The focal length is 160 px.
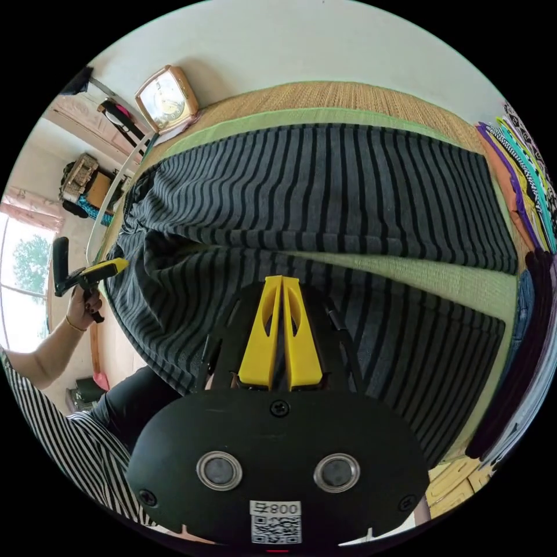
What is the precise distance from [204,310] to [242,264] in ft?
0.296

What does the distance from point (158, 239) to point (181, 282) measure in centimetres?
11.0

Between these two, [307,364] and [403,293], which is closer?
[307,364]

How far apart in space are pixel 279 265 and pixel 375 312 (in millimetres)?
125

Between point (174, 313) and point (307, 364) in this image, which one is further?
point (174, 313)

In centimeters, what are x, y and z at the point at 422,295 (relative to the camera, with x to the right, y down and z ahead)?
(16.3, 1.3, 14.7)

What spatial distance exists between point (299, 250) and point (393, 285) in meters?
0.118

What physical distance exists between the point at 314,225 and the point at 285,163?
13.7 centimetres

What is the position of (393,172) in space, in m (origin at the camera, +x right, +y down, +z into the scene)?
(0.168, -0.168, 0.176)

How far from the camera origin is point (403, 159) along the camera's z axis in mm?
171

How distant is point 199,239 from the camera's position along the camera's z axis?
22.0 cm

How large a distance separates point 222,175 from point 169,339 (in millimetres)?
309

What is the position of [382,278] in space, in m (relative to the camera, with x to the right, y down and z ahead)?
(0.113, -0.005, 0.162)

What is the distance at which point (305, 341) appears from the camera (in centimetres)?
7.4

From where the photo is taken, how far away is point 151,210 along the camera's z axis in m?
0.293

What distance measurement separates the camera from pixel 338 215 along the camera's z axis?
0.609ft

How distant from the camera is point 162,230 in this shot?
24.3 centimetres

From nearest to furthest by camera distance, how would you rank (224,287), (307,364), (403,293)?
(307,364) < (403,293) < (224,287)

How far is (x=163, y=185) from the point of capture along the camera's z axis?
1.000ft

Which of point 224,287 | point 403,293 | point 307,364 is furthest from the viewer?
point 224,287

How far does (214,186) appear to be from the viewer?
24.0 centimetres

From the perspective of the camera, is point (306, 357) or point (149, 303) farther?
point (149, 303)

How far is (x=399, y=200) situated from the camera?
0.172 meters
